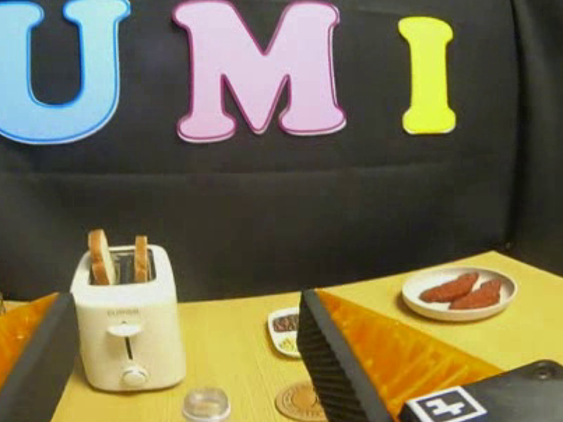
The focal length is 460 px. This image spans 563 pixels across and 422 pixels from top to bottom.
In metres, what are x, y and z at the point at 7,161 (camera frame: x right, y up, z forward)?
(-0.473, 0.081, 0.693)

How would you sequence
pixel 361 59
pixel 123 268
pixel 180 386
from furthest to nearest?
pixel 361 59
pixel 123 268
pixel 180 386

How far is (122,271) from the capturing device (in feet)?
1.895

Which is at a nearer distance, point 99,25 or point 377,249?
point 99,25

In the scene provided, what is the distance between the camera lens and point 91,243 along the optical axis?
539mm

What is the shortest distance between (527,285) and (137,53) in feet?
2.859

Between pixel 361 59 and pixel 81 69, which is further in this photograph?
pixel 361 59

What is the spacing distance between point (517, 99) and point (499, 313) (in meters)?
0.780

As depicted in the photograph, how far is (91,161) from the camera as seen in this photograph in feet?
2.454

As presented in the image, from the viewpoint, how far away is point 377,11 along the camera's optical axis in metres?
0.916

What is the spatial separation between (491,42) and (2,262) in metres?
1.296

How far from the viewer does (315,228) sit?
93.6cm

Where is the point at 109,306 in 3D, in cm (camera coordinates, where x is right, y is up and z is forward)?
(-17.9, -12.7, 46.7)

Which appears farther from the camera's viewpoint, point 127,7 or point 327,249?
point 327,249

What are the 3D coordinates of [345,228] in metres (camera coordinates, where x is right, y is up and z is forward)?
(0.136, -0.045, 0.967)

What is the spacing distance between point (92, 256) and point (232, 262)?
375 millimetres

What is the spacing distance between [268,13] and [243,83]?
175 mm

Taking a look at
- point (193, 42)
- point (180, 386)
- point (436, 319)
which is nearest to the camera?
point (180, 386)

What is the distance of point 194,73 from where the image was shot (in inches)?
30.83

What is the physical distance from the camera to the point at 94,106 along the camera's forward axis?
730mm

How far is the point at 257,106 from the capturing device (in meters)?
0.841

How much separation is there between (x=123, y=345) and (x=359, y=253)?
0.625 metres

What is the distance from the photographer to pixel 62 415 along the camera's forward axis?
42.4cm
